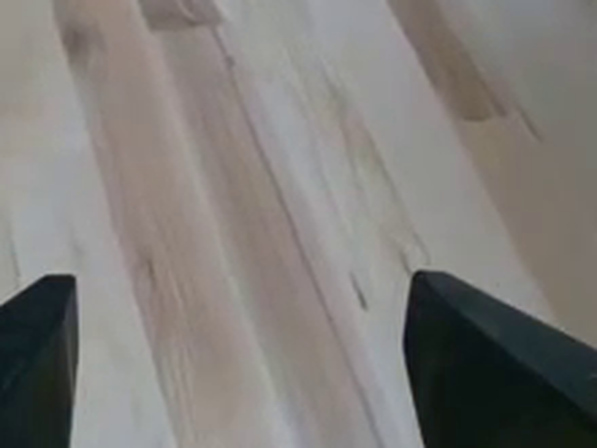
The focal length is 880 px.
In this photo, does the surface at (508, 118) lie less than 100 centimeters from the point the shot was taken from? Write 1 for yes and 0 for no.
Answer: 1
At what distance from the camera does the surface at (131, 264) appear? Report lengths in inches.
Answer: 14.5 inches
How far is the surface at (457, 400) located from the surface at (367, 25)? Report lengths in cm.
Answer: 38.7 centimeters
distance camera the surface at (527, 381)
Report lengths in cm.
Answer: 8.2 centimeters
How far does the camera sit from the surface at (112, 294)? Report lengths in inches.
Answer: 14.2 inches
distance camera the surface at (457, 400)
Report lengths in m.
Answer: 0.097 meters
